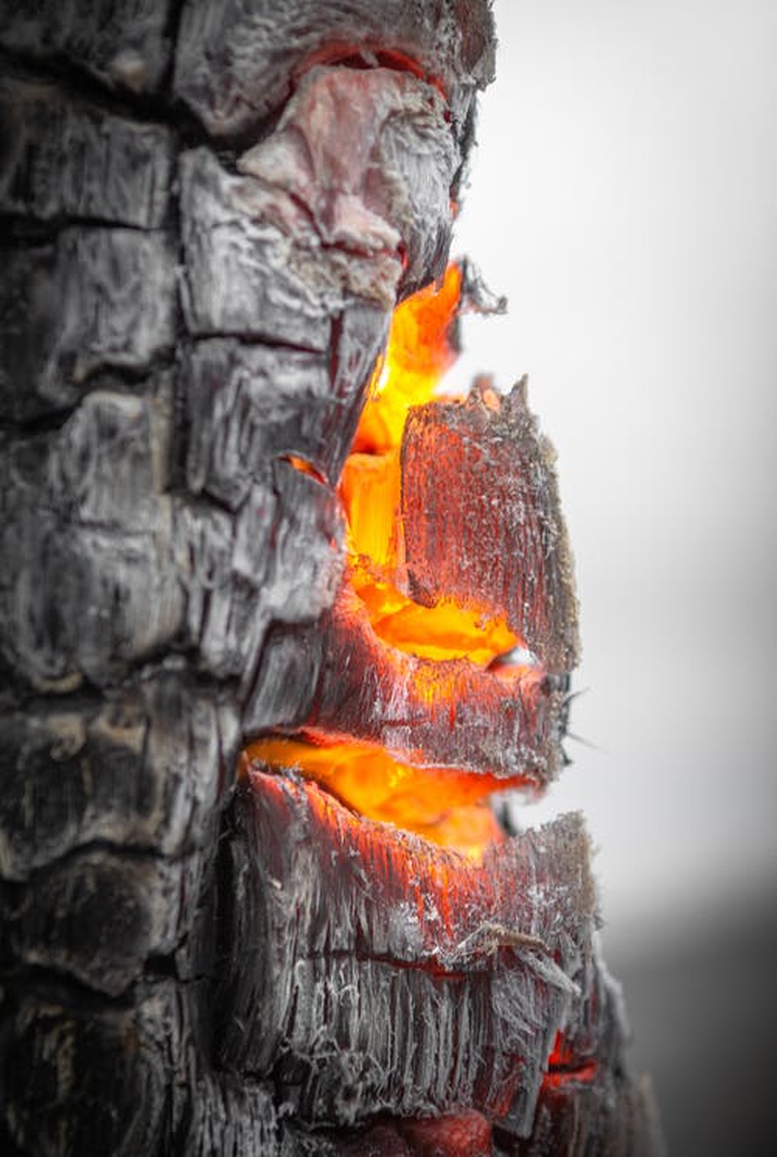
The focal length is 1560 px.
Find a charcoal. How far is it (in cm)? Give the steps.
Location: (397, 958)
Edges: (229, 933), (574, 983)
Size in the image = √((574 − 229)² + (983 − 933)²) = 349 px
True size ≈ 4.5 cm
Depth = focal length × true size / size in the image = 1560 × 4.5 / 349 = 20.1 cm
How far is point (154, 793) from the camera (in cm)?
17.9
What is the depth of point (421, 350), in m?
0.234
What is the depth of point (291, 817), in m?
0.197
